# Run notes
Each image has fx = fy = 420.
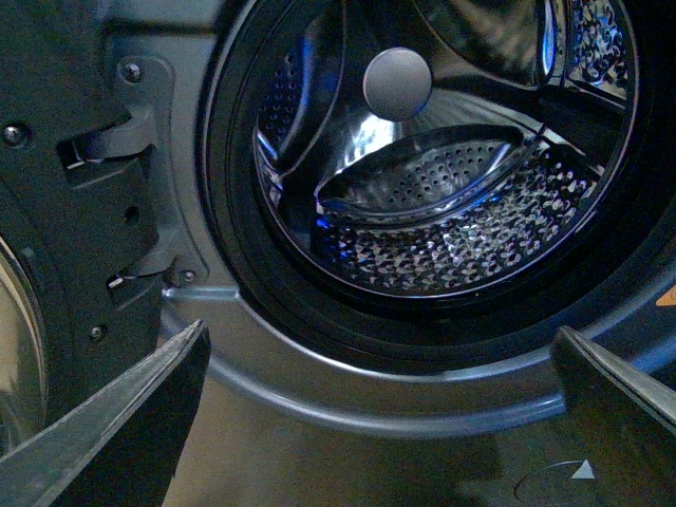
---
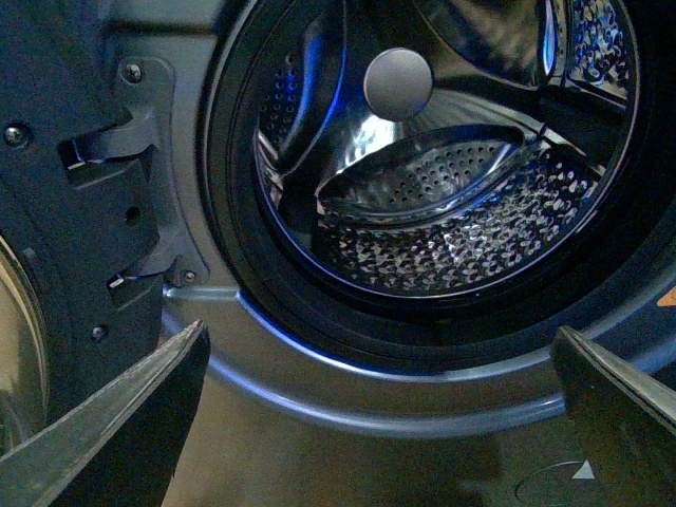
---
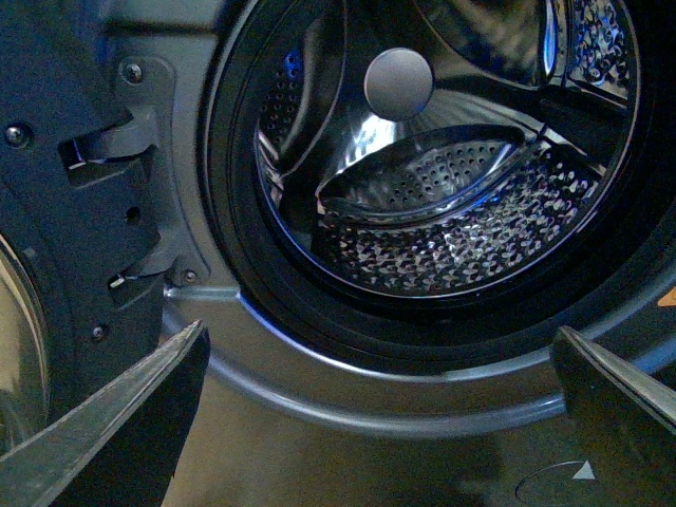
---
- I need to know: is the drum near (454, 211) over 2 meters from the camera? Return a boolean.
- False
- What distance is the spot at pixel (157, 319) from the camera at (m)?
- 0.288 meters.
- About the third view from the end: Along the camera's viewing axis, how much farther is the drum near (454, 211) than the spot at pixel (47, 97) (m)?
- Looks like 0.575 meters.
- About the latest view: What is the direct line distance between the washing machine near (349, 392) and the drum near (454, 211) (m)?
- That's roughly 0.461 meters.
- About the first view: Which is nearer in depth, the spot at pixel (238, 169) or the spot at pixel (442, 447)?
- The spot at pixel (238, 169) is in front.
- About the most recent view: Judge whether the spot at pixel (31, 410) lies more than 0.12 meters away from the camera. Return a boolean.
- True
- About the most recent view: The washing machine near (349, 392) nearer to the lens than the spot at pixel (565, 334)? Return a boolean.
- False
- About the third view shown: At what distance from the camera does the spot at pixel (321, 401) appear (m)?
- It's about 0.396 meters away.
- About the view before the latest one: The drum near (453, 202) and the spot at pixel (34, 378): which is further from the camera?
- The drum near (453, 202) is further.
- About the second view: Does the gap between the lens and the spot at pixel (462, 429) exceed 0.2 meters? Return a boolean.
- True
